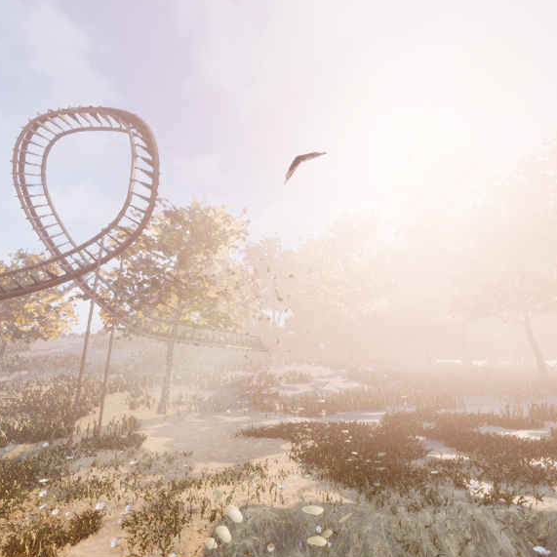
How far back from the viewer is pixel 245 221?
33140mm

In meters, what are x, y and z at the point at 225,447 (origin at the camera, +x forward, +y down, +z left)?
(16.77, 8.92, 2.78)

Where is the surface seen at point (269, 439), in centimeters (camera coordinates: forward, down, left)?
(1758, 895, 48)

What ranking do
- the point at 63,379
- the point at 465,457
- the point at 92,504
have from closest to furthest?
1. the point at 92,504
2. the point at 465,457
3. the point at 63,379

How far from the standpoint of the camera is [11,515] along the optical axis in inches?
400

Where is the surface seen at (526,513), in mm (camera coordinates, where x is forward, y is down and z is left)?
(7511, 5618, -5924)

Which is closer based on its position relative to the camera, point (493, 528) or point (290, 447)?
point (493, 528)

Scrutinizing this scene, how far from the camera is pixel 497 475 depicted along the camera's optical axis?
9.39 meters

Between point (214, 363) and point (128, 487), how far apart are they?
42.8m

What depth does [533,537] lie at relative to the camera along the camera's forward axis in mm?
7357

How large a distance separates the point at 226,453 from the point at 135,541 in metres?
7.94

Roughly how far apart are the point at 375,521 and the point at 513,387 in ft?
120

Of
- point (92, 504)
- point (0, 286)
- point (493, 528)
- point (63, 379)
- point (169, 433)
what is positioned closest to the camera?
point (493, 528)

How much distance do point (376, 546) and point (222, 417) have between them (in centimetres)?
2238

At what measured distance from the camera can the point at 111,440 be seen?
57.8ft

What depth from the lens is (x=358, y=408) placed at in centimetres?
3068

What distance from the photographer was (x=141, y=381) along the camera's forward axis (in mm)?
38547

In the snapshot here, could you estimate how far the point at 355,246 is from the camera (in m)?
56.6

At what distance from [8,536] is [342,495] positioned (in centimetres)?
895

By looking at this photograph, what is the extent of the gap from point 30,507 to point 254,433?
10.5 meters

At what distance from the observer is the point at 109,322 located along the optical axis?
30942 millimetres

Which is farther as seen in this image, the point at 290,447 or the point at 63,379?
the point at 63,379
